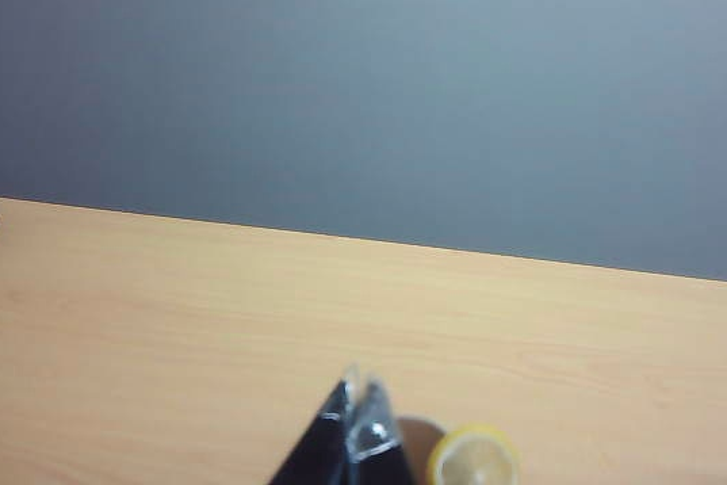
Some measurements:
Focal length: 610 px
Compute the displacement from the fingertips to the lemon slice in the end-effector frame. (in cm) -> right 4.0cm / down 22.6cm / forward 15.1cm
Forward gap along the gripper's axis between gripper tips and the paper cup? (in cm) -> 18.1cm
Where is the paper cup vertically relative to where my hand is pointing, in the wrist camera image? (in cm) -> down 24.6cm
